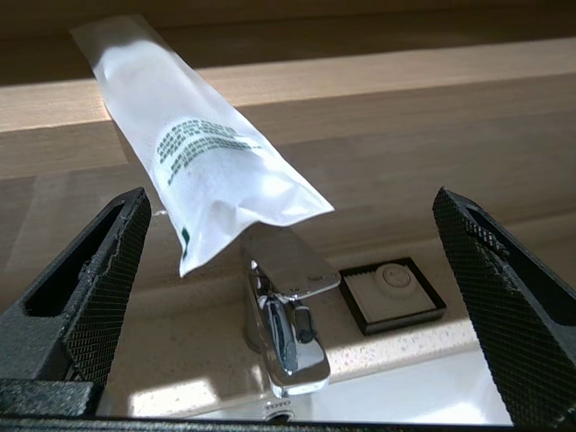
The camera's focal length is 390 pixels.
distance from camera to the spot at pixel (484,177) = 468 mm
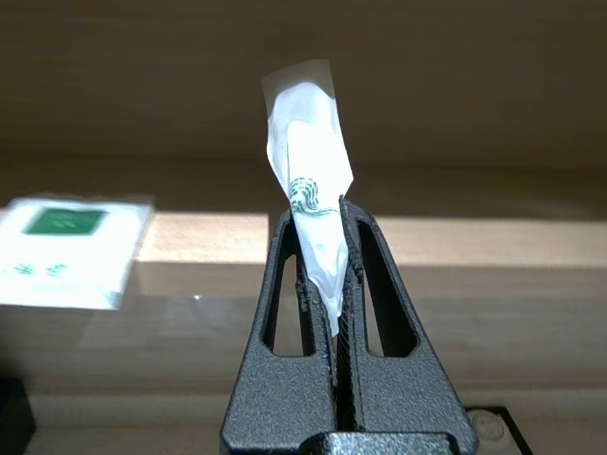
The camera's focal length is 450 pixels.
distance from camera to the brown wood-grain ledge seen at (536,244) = 280 mm
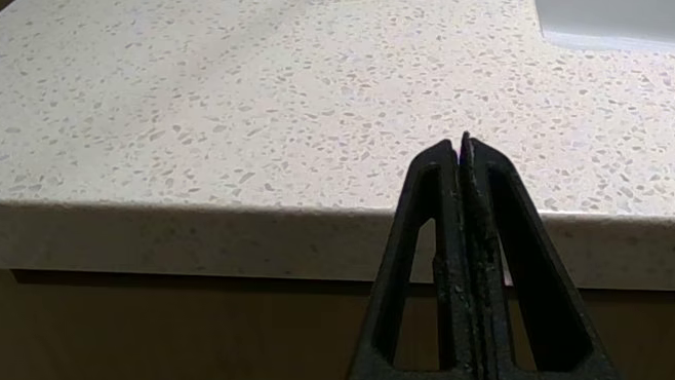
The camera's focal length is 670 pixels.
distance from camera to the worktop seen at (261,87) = 325 mm
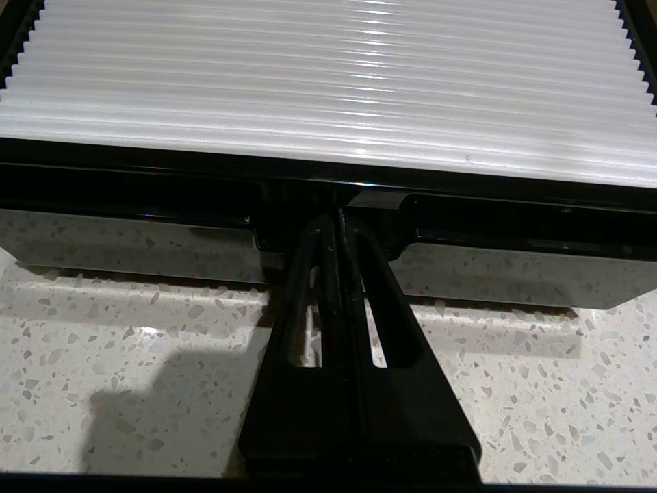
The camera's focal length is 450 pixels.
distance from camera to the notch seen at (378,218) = 129 mm
